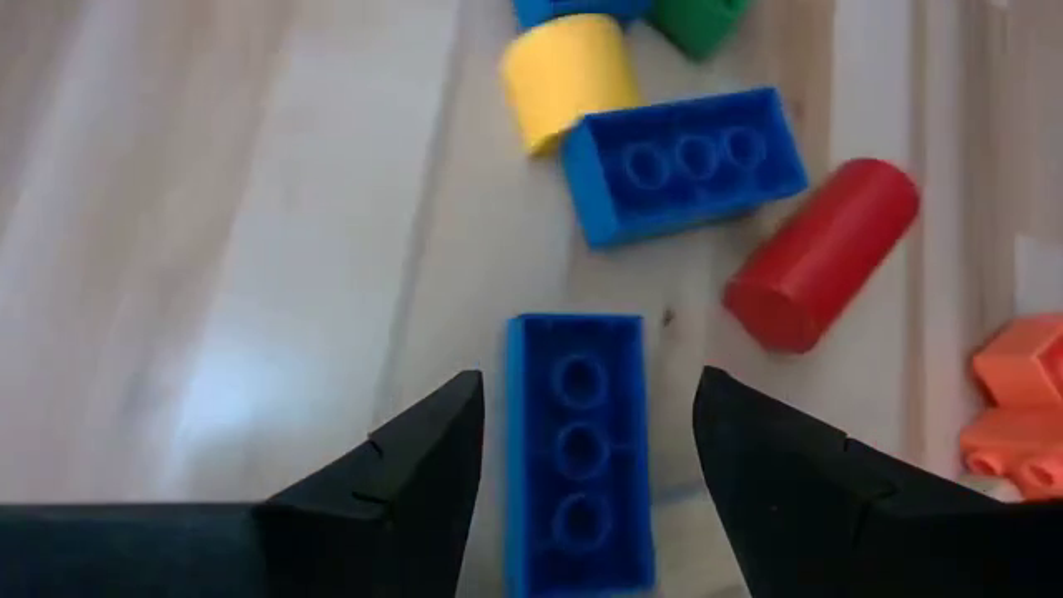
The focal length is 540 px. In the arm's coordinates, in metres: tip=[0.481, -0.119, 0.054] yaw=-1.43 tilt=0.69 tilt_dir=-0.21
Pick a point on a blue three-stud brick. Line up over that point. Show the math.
Blue three-stud brick: at (575, 449)
Where the gripper would land: (562, 405)
Offset right in the picture ≈ 0.004 m
Offset up in the picture ≈ -0.010 m
Picture right, in the arm's axes = (cos(yaw), sin(yaw)) = (cos(-1.43), sin(-1.43)) = (0.140, -0.990)
Picture up, in the arm's axes = (-sin(yaw), cos(yaw)) = (0.990, 0.140)
Move = offset right × picture right + offset up × picture up = 0.004 × (0.140, -0.990) + (-0.010) × (0.990, 0.140) = (-0.009, -0.005) m
New position = tip + move = (0.481, -0.119) + (-0.009, -0.005) = (0.472, -0.124) m
Length of the move = √((-0.009)² + (-0.005)²) = 0.010 m
Lined up to begin with (within 0.02 m)? 0.010 < 0.02, so yes
